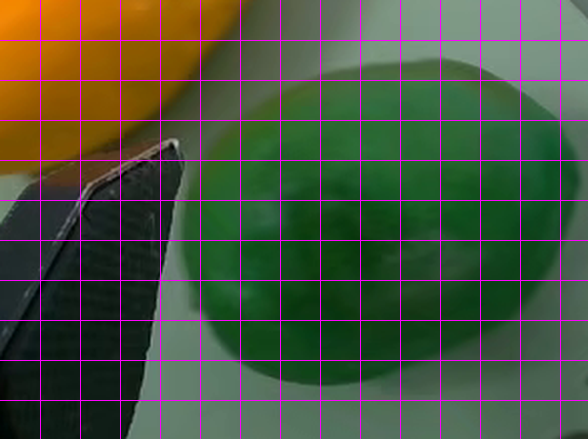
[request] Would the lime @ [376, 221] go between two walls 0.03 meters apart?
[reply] No
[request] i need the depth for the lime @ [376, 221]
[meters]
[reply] Roughly 0.121 meters
